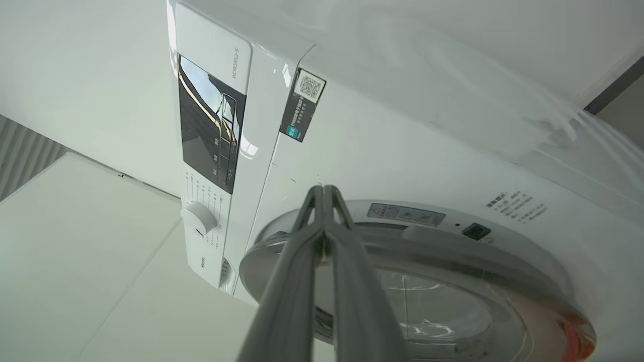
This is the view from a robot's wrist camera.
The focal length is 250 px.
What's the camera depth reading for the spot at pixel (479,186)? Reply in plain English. Measured from the camera, the spot at pixel (479,186) is 23.3 cm away.
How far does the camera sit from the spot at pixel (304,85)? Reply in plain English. Relative to the camera, the spot at pixel (304,85) sits at a depth of 21.2 cm.
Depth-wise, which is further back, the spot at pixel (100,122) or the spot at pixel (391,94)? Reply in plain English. When the spot at pixel (100,122) and the spot at pixel (391,94) are compared by camera distance, the farther is the spot at pixel (100,122).
